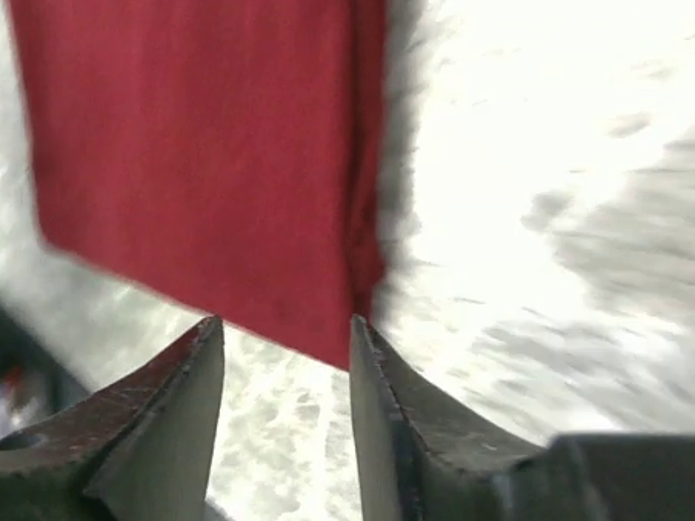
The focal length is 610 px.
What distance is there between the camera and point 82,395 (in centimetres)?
43.0

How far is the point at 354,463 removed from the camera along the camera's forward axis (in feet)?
0.852

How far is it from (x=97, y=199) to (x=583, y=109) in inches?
9.01

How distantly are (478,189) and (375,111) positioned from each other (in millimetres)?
41

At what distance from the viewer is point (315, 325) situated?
0.233 m

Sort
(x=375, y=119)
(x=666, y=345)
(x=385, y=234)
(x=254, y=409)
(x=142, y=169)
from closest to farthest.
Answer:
(x=666, y=345) → (x=375, y=119) → (x=385, y=234) → (x=142, y=169) → (x=254, y=409)

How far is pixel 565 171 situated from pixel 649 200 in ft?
0.076

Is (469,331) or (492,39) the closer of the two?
(492,39)

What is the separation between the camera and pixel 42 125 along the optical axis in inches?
12.38

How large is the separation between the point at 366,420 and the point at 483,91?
0.124 meters

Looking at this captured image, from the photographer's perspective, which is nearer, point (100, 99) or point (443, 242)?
point (443, 242)

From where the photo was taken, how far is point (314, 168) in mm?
202

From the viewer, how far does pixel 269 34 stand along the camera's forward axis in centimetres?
19.9

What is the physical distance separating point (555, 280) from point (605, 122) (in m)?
0.047

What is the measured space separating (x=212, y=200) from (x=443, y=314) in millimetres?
102

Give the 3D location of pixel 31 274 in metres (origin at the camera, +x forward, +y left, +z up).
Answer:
(0.440, 0.239, -0.011)

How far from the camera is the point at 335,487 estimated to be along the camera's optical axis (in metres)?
0.272

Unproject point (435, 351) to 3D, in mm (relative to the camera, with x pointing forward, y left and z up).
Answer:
(218, -31, -32)

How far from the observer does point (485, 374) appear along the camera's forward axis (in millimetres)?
207

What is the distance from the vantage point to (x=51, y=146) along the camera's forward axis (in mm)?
313

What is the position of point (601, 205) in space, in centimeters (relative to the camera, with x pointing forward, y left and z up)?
(16.9, -6.9, 1.5)

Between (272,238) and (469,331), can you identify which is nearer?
(469,331)

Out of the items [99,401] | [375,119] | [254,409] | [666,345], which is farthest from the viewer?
[254,409]
